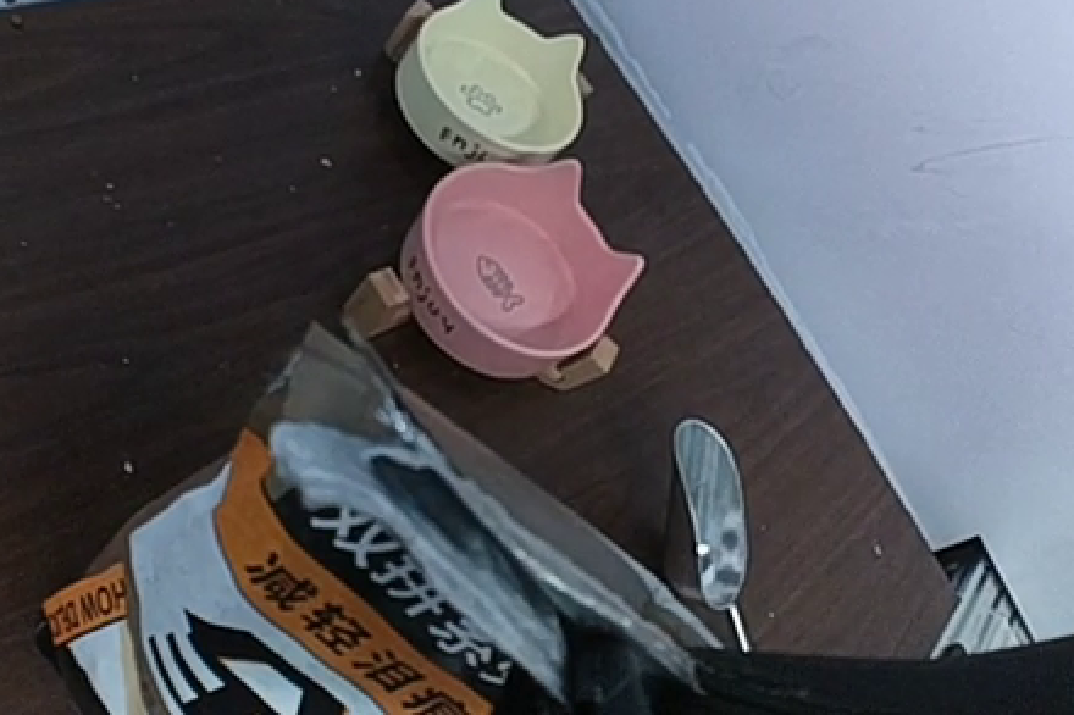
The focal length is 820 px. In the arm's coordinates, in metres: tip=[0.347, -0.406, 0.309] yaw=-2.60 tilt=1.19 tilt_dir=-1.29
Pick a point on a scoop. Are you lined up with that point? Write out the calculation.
Scoop: pixel (704, 530)
Spot straight below the gripper: (459, 701)
Offset right in the picture: about 0.246 m
Offset up in the picture: about 0.139 m
Picture right, in the arm's axes = (cos(yaw), sin(yaw)) = (cos(-2.60), sin(-2.60)) = (-0.857, -0.516)
Picture up, in the arm's axes = (-sin(yaw), cos(yaw)) = (0.516, -0.857)
Move = offset right * picture right + offset up * picture up = 0.246 * (-0.857, -0.516) + 0.139 * (0.516, -0.857) = (-0.139, -0.246) m
Target = tip + move = (0.347, -0.406) + (-0.139, -0.246) = (0.208, -0.652) m
Length of the move = sqrt((-0.139)^2 + (-0.246)^2) = 0.283 m
Lined up (within 0.02 m)? 0.283 >= 0.02, so no
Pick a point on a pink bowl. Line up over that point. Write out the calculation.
Pink bowl: pixel (516, 281)
Spot straight below the gripper: (459, 701)
Offset right in the picture: about 0.130 m
Offset up in the picture: about 0.282 m
Picture right, in the arm's axes = (cos(yaw), sin(yaw)) = (cos(-2.60), sin(-2.60)) = (-0.857, -0.516)
Picture up, in the arm's axes = (-sin(yaw), cos(yaw)) = (0.516, -0.857)
Move = offset right * picture right + offset up * picture up = 0.130 * (-0.857, -0.516) + 0.282 * (0.516, -0.857) = (0.034, -0.309) m
Target = tip + move = (0.347, -0.406) + (0.034, -0.309) = (0.381, -0.715) m
Length of the move = sqrt(0.034^2 + (-0.309)^2) = 0.311 m
Lined up before the move (within 0.02 m)? 0.311 >= 0.02, so no
